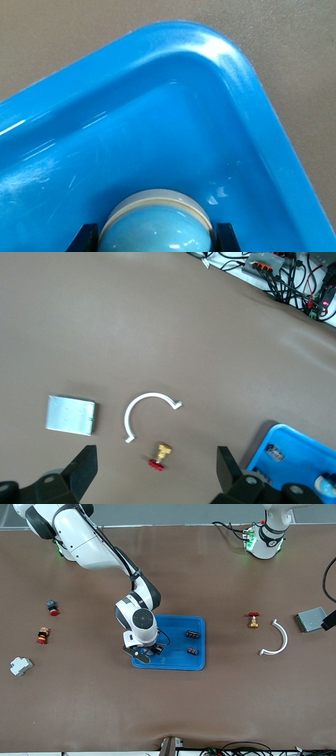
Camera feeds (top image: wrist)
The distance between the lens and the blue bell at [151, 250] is 5.0 inches.
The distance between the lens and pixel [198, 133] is 6.2 inches.
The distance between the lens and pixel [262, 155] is 5.1 inches.
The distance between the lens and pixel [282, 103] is 6.3 inches.
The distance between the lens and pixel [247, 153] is 5.5 inches.
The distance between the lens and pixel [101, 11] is 6.2 inches.
